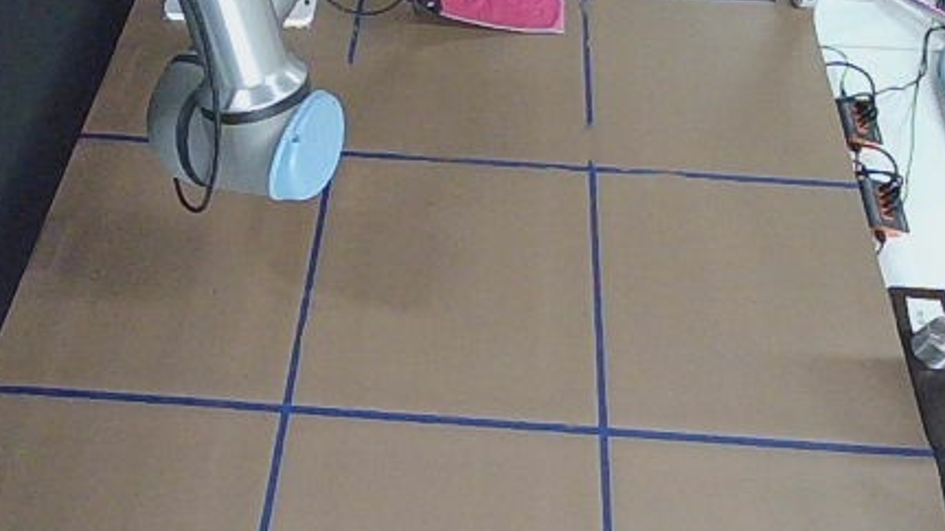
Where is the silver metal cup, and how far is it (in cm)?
(943, 341), 108.7 cm
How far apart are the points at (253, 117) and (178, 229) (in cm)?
44.5
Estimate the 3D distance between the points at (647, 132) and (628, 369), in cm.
40.1
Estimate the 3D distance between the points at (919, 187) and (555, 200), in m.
0.637
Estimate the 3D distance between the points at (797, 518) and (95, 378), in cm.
87.7
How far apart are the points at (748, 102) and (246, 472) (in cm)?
93.7
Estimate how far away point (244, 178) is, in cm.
84.3
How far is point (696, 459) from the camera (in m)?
0.984
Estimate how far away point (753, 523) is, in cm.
94.3
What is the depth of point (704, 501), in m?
0.956
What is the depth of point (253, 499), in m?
0.959
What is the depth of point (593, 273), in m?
1.132
